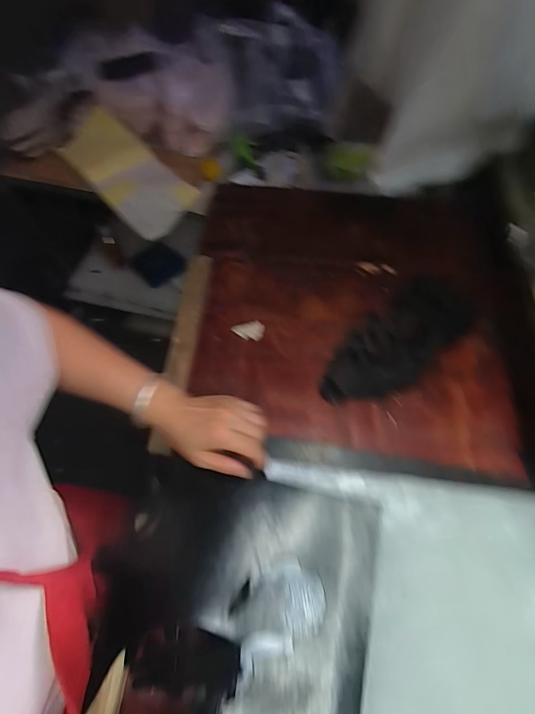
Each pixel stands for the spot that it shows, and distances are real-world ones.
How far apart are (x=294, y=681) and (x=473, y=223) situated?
698 mm

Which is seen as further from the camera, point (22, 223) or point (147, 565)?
point (22, 223)

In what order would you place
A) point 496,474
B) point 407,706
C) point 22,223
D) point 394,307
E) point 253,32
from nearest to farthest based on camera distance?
1. point 407,706
2. point 496,474
3. point 394,307
4. point 253,32
5. point 22,223

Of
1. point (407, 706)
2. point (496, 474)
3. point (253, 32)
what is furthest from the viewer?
point (253, 32)

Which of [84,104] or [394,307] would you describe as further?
[84,104]

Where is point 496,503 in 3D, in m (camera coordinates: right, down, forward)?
(0.268, 0.172, 0.424)

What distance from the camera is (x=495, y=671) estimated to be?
1.187ft

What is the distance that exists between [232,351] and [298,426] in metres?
0.152

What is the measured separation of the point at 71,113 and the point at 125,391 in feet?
2.939

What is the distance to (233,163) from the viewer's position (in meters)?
1.004

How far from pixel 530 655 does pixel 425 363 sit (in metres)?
0.336

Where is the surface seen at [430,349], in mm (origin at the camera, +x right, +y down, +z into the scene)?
(239, -11, 532)

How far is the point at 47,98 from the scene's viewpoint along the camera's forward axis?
908mm

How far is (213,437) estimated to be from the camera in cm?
39.7

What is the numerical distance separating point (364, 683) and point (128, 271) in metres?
1.257

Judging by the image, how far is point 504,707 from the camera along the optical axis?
0.352m

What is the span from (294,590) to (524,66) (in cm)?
55.8

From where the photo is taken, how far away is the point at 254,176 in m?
1.017

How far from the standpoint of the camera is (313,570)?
15.58 inches

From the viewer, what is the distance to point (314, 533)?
16.29 inches

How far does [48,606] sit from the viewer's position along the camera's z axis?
24.0 centimetres

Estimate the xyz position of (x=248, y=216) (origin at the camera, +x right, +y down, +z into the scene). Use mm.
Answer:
(-36, -265, 684)

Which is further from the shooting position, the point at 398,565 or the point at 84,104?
the point at 84,104
